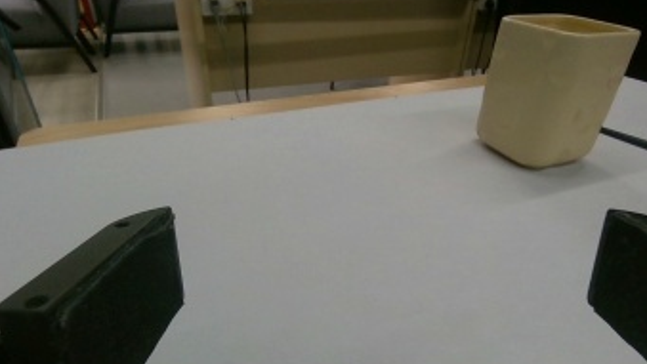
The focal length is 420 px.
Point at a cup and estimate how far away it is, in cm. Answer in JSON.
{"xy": [562, 54], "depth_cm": 30.0}
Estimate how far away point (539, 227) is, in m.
0.286
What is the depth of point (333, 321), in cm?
21.1
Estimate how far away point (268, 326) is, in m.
0.206
